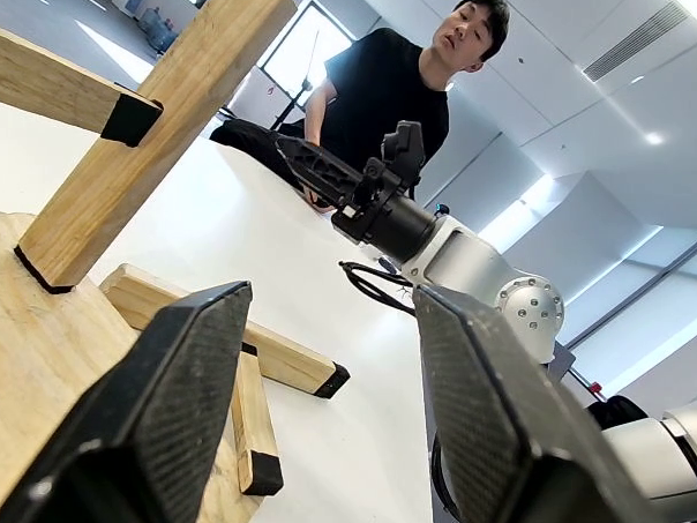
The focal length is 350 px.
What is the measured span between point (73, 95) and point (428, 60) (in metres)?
1.193

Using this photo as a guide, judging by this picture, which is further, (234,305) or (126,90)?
(126,90)

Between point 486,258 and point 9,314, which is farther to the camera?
point 486,258

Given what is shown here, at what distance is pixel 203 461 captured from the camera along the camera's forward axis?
0.069 metres

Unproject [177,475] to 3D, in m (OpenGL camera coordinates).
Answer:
(-0.030, -0.037, -0.059)

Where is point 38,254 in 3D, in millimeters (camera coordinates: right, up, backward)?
(-178, 4, -197)

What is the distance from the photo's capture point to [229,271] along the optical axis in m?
0.425

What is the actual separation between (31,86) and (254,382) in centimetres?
20.5

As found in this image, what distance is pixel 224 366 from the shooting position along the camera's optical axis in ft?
0.269

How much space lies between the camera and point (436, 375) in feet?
0.266

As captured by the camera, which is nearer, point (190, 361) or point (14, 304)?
point (190, 361)

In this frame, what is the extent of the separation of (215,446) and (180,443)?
0.69 inches

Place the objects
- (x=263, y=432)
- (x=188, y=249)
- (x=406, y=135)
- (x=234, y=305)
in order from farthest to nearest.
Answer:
(x=188, y=249), (x=406, y=135), (x=263, y=432), (x=234, y=305)

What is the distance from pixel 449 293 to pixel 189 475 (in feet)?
0.218

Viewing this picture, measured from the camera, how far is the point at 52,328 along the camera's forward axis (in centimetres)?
18.2

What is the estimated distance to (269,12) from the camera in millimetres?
193

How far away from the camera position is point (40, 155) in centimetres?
32.5

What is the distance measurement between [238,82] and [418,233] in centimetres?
15.8

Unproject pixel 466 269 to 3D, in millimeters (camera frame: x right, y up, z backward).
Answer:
(87, -6, -259)

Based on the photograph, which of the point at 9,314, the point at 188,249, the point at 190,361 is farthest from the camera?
the point at 188,249

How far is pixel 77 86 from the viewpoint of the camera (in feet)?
0.493

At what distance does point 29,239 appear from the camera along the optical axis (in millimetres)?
198

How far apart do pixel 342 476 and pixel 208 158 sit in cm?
62.6
